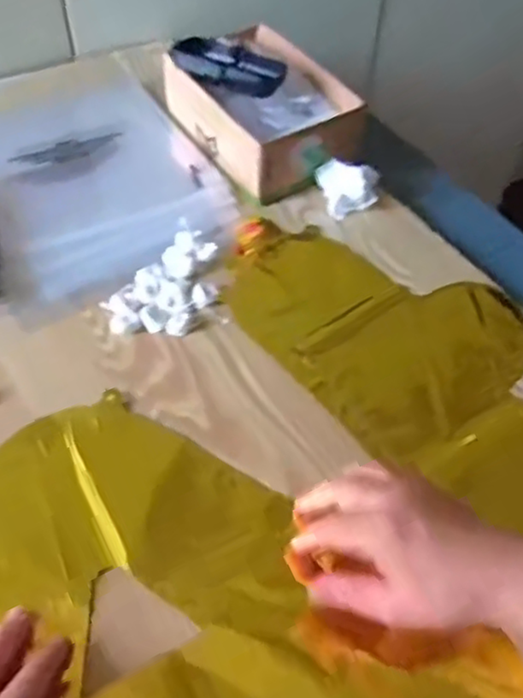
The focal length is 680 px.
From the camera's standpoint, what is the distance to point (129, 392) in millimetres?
518

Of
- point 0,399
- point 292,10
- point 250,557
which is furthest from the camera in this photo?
point 292,10

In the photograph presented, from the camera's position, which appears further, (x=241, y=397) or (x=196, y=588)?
(x=241, y=397)

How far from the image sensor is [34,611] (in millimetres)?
413

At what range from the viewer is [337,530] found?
15.69 inches

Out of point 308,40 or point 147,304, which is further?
point 308,40

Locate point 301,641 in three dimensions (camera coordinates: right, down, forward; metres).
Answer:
(0.025, 0.184, 0.414)

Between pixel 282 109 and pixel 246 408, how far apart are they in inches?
12.68

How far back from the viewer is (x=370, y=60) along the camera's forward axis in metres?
1.142

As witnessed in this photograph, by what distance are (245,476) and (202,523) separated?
0.044 meters

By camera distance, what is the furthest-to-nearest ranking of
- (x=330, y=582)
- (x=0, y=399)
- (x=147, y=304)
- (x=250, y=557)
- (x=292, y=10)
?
(x=292, y=10), (x=147, y=304), (x=0, y=399), (x=250, y=557), (x=330, y=582)

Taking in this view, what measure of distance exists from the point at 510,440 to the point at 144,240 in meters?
0.359

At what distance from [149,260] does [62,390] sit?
15.1cm

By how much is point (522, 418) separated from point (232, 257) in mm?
283

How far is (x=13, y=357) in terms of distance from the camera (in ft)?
1.743

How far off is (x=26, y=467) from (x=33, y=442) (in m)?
0.020

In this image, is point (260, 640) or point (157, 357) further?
point (157, 357)

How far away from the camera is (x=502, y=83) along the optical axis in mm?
1211

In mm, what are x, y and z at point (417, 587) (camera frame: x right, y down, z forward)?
(87, 133, 366)

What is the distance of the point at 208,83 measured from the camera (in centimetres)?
67.0

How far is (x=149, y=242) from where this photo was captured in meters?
0.621

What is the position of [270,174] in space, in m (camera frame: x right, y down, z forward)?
(0.009, -0.165, 0.651)

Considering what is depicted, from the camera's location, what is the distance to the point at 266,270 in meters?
0.608
